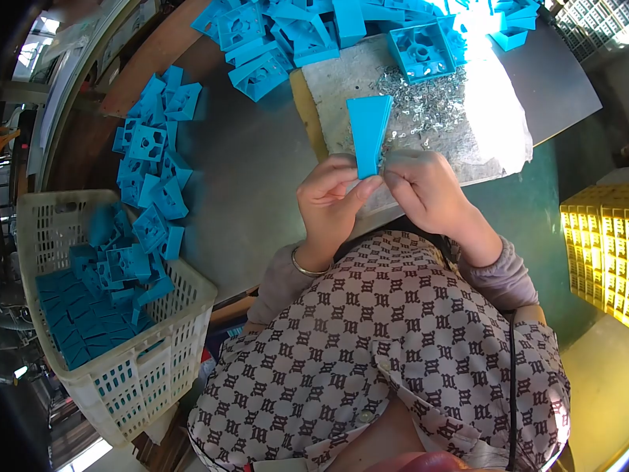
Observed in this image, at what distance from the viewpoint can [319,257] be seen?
0.299m

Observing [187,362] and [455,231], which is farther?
[187,362]

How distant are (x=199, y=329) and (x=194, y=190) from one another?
1.027 feet

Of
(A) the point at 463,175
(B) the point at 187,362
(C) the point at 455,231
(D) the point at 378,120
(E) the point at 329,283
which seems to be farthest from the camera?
(B) the point at 187,362

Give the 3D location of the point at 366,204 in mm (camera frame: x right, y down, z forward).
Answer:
(82, -50, 375)

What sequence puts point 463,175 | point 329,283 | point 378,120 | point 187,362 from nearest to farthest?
point 378,120
point 329,283
point 463,175
point 187,362

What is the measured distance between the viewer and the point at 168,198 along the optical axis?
18.63 inches

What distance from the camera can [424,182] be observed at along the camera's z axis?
0.685ft

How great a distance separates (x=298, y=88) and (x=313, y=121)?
0.075m

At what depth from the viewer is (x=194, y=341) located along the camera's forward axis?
1.581 feet

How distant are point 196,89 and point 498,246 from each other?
66.2 centimetres

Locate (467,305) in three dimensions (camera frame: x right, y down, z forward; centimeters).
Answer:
(15.3, 7.2, 20.2)

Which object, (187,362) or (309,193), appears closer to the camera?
(309,193)

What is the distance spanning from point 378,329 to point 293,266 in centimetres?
14.2

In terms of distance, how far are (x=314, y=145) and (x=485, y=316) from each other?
0.342 m

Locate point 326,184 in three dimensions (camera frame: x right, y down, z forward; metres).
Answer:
(0.013, -0.055, 0.256)

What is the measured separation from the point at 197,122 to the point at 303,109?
287mm

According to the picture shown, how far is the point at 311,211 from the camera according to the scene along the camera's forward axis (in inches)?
10.58

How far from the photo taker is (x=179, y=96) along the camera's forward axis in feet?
1.507

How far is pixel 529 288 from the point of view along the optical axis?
23.0 centimetres

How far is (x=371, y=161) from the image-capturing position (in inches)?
9.08

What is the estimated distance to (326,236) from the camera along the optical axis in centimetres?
27.8

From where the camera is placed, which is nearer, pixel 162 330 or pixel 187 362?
pixel 162 330
